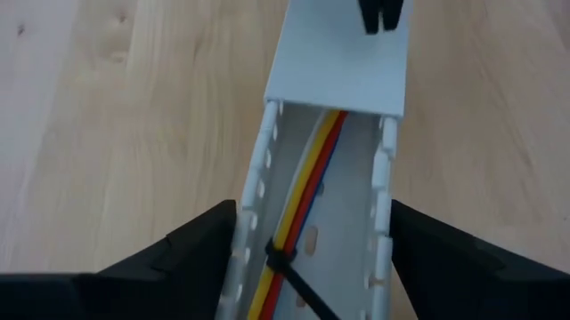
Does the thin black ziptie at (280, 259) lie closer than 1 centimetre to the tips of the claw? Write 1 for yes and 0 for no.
0
